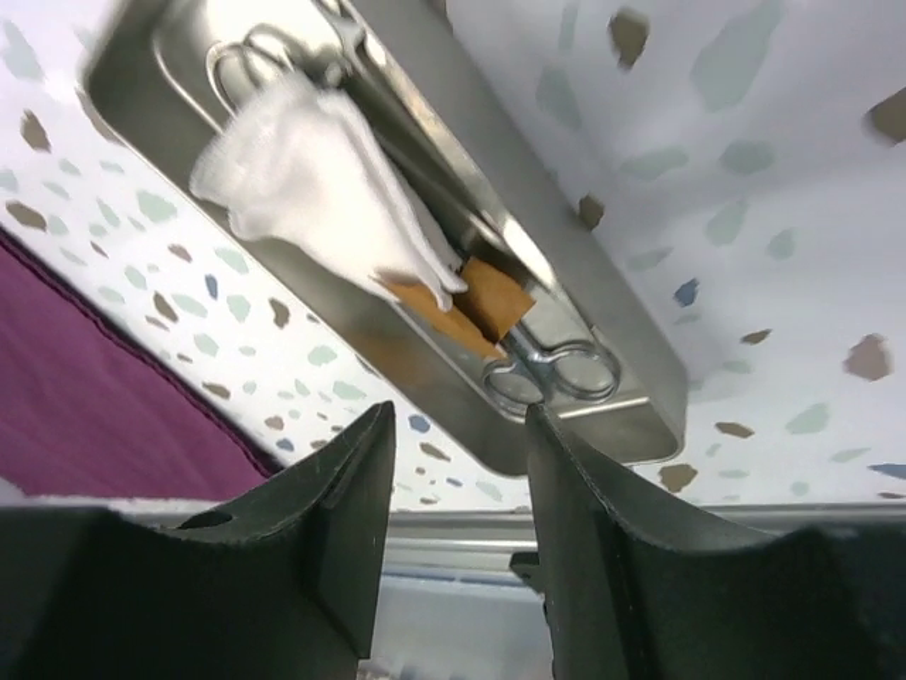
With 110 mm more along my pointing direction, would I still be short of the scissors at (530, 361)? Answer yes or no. No
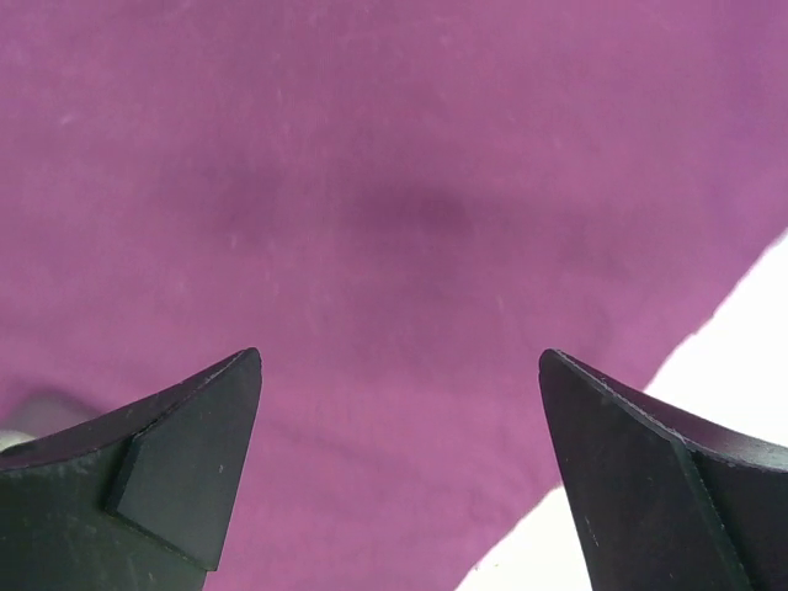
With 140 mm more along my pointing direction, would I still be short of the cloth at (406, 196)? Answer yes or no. No
